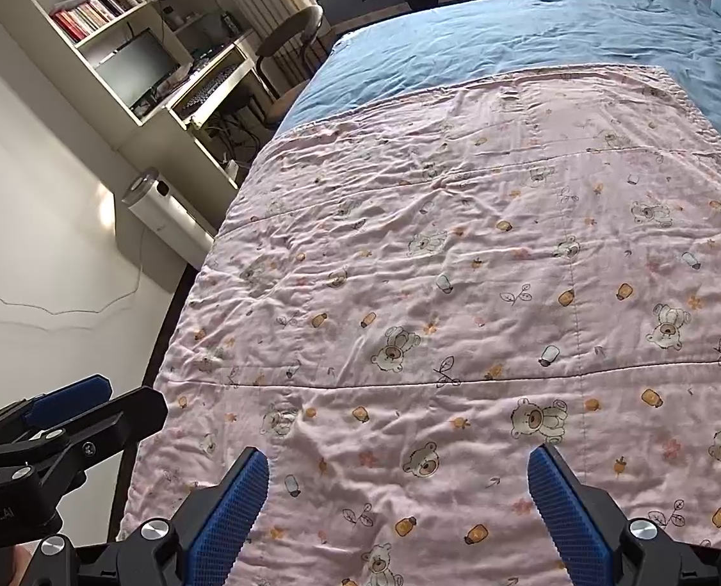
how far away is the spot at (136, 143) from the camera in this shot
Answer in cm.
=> about 142.6cm
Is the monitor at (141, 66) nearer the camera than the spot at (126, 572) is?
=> no
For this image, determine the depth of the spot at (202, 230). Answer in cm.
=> about 167.9cm
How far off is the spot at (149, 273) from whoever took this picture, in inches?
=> about 63.1in
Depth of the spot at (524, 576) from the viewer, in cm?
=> about 26.2cm
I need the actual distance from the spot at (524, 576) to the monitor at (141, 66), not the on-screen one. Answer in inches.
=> about 84.1in
